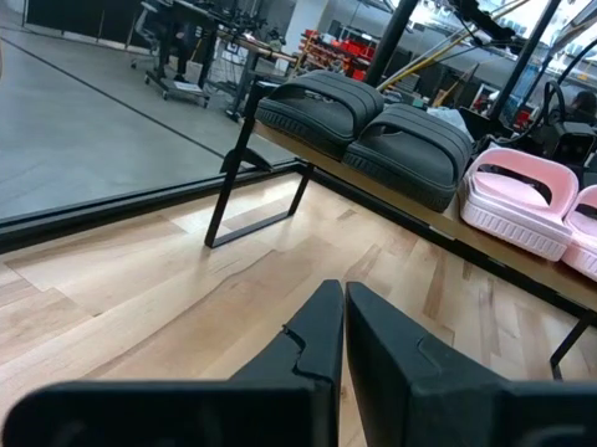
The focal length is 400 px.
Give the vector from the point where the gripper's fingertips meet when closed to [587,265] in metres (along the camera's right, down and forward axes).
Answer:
(0.230, 0.015, 0.220)

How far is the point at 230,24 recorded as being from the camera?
11.000 feet

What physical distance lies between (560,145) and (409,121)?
9.71 inches

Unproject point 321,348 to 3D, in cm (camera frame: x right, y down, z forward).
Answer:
(0.4, 2.1, 6.6)

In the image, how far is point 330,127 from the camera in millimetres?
361

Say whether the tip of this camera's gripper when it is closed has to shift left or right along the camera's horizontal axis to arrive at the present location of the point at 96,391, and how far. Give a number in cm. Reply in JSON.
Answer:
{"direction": "left", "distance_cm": 3.0}

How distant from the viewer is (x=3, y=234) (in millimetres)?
350

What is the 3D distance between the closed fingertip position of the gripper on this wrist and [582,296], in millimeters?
330

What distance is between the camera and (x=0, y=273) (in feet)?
1.08

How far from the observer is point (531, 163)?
0.41 m

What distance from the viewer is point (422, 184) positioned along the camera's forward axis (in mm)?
345

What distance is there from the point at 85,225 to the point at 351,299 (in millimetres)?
407

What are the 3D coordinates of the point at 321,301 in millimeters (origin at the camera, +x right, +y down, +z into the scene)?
(5, 17, 90)

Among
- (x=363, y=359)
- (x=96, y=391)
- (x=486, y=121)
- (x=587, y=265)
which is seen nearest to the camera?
(x=96, y=391)

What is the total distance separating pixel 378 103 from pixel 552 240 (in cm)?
20.6

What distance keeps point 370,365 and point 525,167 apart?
1.329ft

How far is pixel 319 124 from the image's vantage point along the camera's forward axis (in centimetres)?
36.4

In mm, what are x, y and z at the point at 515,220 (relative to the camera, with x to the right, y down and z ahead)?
(185, -3, 338)

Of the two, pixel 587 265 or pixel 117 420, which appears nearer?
pixel 117 420

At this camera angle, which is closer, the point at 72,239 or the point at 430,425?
the point at 430,425

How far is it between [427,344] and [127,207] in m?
0.46

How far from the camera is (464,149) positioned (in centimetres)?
37.9

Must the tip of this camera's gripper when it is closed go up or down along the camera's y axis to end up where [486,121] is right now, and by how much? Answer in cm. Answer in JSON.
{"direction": "up", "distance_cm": 23.7}

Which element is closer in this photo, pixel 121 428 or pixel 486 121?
pixel 121 428

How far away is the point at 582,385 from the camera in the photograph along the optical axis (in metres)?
0.03

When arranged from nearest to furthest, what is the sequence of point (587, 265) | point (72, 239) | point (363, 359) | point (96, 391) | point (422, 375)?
point (96, 391)
point (422, 375)
point (363, 359)
point (587, 265)
point (72, 239)

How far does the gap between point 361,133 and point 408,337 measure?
310mm
